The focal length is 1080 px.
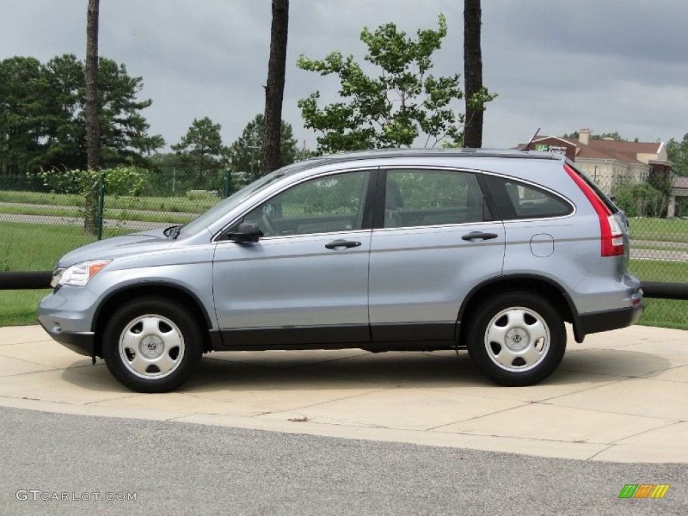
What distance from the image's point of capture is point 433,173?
8.73 metres

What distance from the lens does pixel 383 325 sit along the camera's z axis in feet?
27.9

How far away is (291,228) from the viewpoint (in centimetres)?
859

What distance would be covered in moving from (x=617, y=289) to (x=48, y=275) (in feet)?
21.8

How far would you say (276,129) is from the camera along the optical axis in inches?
717

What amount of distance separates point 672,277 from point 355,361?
10.5m

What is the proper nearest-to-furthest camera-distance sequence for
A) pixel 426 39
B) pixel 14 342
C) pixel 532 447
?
pixel 532 447 < pixel 14 342 < pixel 426 39

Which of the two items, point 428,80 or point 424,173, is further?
point 428,80

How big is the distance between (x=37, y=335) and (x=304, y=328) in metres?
3.99

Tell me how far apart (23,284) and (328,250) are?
5.22m

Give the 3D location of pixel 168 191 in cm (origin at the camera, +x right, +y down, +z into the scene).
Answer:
(-268, -101, 1652)

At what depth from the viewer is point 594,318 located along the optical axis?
28.0 feet

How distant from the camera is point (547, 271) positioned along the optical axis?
332 inches

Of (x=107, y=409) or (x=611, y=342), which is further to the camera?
(x=611, y=342)

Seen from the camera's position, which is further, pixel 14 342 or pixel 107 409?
pixel 14 342

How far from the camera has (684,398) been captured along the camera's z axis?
827 cm

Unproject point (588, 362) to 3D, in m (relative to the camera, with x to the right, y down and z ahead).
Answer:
(2.23, 0.95, 9.86)

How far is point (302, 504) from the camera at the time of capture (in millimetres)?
5426

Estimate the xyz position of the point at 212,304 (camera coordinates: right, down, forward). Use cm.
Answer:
(-102, 36, 843)

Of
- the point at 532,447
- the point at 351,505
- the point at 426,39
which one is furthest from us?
the point at 426,39

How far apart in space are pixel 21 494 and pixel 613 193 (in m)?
10.6

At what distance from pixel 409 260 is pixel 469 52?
33.4 feet

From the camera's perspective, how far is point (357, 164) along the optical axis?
345 inches
